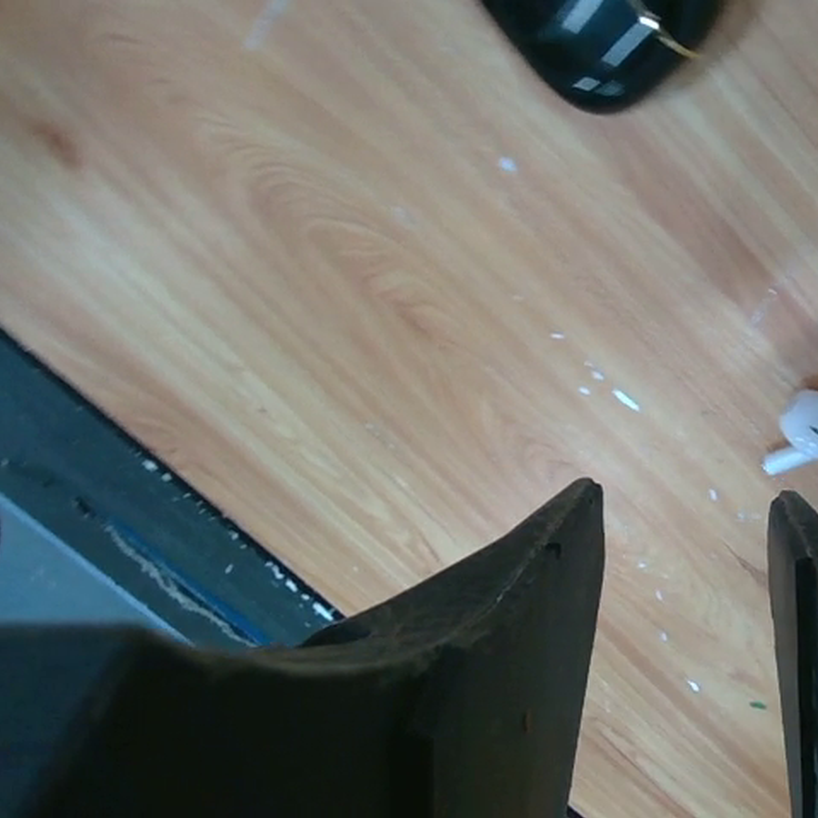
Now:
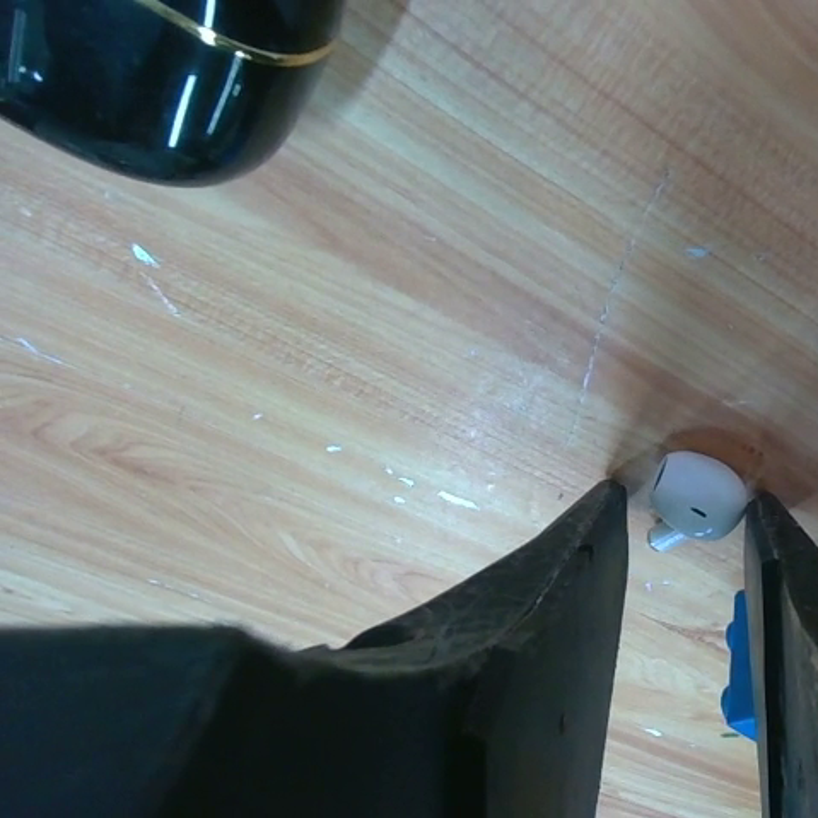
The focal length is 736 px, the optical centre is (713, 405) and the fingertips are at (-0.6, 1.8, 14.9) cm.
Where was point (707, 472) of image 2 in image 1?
out of view
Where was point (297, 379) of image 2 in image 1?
[558, 274]
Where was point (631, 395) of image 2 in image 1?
[785, 337]
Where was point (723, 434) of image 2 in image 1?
out of view
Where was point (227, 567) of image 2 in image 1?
[429, 425]
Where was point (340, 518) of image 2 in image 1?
[533, 397]
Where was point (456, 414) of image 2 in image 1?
[656, 325]
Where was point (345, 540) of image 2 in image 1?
[527, 419]
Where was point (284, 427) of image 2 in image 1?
[532, 310]
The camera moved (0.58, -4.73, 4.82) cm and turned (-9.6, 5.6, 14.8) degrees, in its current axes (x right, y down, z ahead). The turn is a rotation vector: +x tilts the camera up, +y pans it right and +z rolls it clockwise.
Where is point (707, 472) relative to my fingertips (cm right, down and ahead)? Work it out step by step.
In image 1: out of view, so can't triangulate
Depth by eye ≈ 13.9 cm
Right of the camera = (x − centre x) × depth ÷ focal length = (707 − 713) × 13.9 ÷ 736 = -0.1 cm
Down from the camera = (y − centre y) × depth ÷ focal length = (472 − 405) × 13.9 ÷ 736 = 1.3 cm
From the fingertips = (right, down, depth) − fingertips = (-0.1, 1.3, 13.9) − (-0.6, 1.8, 14.9) = (0.5, -0.5, -1.0) cm
Would the fingertips close on that exact spot? maybe
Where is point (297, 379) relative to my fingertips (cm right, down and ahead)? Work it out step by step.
In image 1: (558, 274)
Lens distortion: small
With the camera's turn undone = (558, 274) rotated by (9.6, -5.6, -14.8) degrees = (426, 195)
Parallax in y = 195 − 379 = -184 px
Pixels from centre = 195 − 405 = -210 px
Depth = (focal length × move down − pixels from centre × move ahead) ÷ parallax = (736 × (-4.73) − (-210) × 4.82) ÷ (-184) = (-3481.28 − (-1012.2)) ÷ (-184) = -2469.08 ÷ (-184) = 13.4 cm
Right of the camera = (x − centre x) × depth ÷ focal length = (297 − 713) × 13.4 ÷ 736 = -7.6 cm
Down from the camera = (y − centre y) × depth ÷ focal length = (379 − 405) × 13.4 ÷ 736 = -0.5 cm
From the fingertips = (right, down, depth) − fingertips = (-7.6, -0.5, 13.4) − (-0.6, 1.8, 14.9) = (-7.0, -2.3, -1.5) cm
Would the fingertips close on that exact spot? no
